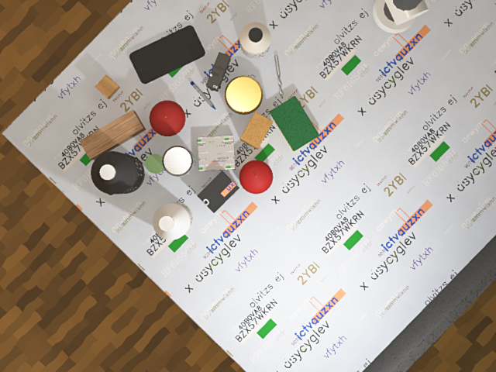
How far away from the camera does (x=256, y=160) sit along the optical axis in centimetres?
241.6

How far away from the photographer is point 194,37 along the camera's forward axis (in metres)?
2.45

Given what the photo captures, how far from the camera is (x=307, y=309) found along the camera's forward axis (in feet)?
8.06

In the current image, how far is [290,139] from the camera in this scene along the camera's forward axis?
2.43 meters

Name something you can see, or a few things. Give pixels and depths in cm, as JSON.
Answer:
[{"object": "box", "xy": [218, 191], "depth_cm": 240.3}, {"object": "bottle", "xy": [172, 221], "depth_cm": 215.5}]

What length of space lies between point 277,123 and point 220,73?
17.1cm

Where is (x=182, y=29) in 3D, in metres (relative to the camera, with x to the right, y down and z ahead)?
(-0.146, -0.351, 2.448)

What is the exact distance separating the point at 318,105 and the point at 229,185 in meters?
0.27

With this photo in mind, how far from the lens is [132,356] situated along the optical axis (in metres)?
3.37

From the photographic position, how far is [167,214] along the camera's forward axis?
2222 mm

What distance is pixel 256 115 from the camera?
7.760ft

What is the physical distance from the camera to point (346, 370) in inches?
96.67

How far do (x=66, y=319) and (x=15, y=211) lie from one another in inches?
14.54

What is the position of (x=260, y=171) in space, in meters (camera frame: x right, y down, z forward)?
(0.026, -0.031, 2.388)

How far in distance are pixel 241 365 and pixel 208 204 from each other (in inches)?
14.63

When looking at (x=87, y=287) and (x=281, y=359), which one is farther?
(x=87, y=287)
